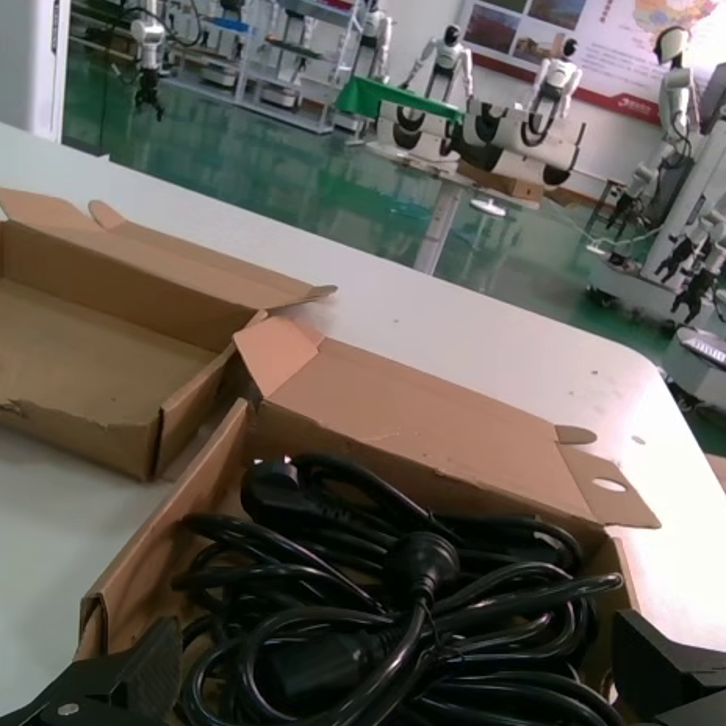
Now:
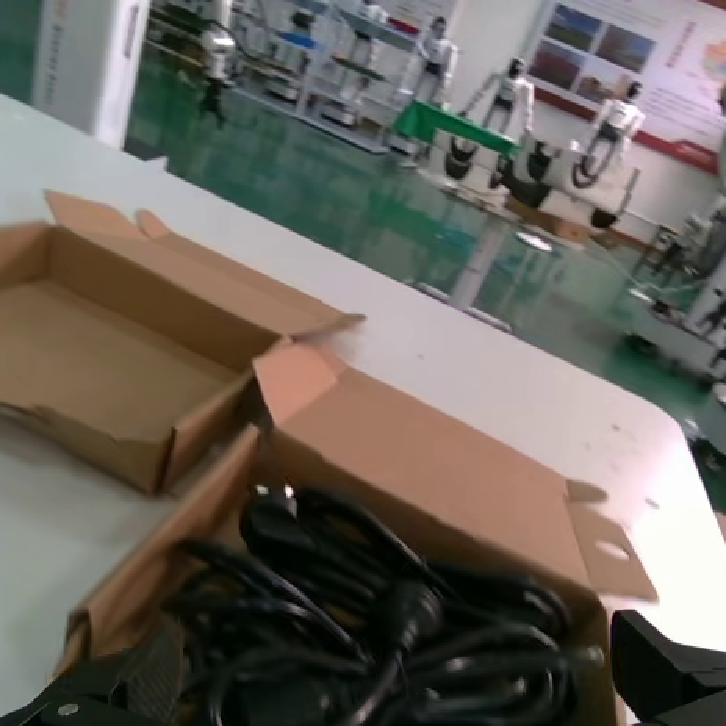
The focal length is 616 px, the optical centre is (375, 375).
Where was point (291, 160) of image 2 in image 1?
[235, 148]
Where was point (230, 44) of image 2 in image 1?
[161, 32]
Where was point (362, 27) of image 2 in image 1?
[293, 6]
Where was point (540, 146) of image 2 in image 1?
[486, 107]
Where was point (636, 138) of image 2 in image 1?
[576, 95]
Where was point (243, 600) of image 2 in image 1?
[257, 568]
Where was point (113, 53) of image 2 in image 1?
[39, 49]
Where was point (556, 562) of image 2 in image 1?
[558, 501]
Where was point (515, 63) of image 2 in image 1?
[451, 30]
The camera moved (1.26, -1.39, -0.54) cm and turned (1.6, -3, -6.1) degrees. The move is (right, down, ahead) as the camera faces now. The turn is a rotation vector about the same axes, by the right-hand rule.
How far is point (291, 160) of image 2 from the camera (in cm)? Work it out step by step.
Same point in image 1: (235, 148)
Lens distortion: small
Corrected for the turn = (235, 148) rotated by (-1.6, 3, 6.1) degrees = (293, 158)
Shift in x = 293 - 291 = 2 px, too small to triangulate
Depth ≈ 422.9 cm
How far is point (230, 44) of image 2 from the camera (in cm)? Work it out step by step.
Same point in image 1: (161, 32)
Lens distortion: small
Corrected for the turn = (161, 32) rotated by (-1.6, 3, 6.1) degrees = (235, 41)
Shift in x = 235 - 230 = 5 px, too small to triangulate
Depth ≈ 231.1 cm
